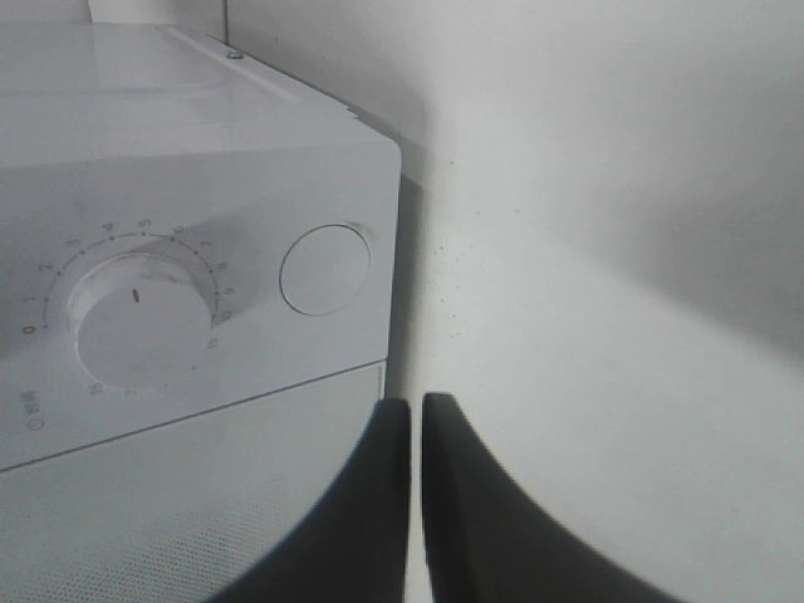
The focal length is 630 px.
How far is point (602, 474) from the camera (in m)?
0.178
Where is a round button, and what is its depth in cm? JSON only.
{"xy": [138, 313], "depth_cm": 17.6}
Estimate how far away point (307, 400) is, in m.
0.243
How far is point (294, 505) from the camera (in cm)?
26.7
